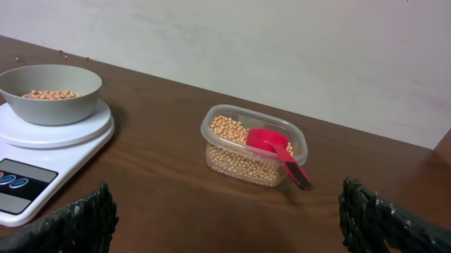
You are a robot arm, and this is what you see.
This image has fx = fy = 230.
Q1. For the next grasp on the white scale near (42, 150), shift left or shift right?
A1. left

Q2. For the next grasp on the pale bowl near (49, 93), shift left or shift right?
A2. left

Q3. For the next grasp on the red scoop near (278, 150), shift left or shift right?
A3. right

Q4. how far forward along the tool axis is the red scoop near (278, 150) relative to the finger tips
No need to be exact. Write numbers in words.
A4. one hundred ninety-four millimetres

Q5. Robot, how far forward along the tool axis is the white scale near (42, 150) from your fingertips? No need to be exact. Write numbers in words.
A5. one hundred seventy-five millimetres

